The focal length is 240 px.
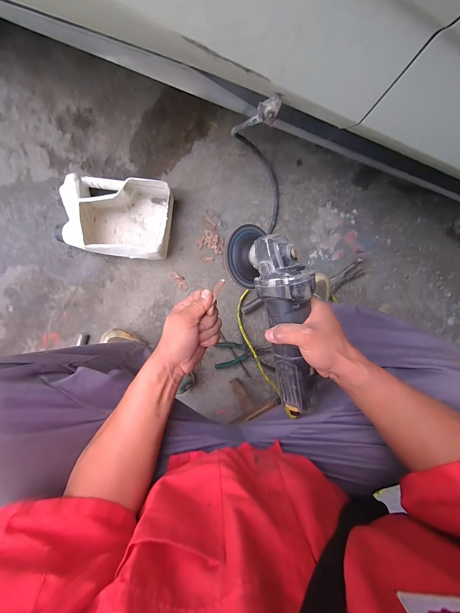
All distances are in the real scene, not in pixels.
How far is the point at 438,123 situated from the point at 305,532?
177.2 cm

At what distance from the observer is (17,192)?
26.06 inches

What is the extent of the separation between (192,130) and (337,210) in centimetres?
52.5

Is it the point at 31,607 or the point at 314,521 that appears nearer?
the point at 31,607

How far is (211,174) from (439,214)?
0.804 meters

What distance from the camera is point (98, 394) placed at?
1.065 ft

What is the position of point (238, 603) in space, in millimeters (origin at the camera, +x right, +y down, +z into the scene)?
(6, 188, 151)

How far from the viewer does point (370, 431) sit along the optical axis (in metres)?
0.341

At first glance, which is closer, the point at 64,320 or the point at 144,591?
the point at 144,591

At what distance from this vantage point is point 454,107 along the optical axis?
3.573 feet

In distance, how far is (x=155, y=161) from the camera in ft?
2.418

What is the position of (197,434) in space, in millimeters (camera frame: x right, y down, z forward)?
(-53, 205, 382)

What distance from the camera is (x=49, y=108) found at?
66.5 centimetres

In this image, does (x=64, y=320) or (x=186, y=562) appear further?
(x=64, y=320)

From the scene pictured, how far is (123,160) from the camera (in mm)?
715

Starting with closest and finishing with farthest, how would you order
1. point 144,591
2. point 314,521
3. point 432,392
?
point 144,591 → point 314,521 → point 432,392

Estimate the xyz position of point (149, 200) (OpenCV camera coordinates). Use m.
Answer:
(-0.245, -0.321, 0.721)

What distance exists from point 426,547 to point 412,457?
0.295ft

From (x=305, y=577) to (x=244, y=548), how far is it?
0.164 ft

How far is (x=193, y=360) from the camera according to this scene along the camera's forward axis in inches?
13.29

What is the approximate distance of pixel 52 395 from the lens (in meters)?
0.288

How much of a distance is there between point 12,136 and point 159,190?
0.425 m

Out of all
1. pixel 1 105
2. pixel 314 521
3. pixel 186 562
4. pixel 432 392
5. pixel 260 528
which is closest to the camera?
pixel 186 562
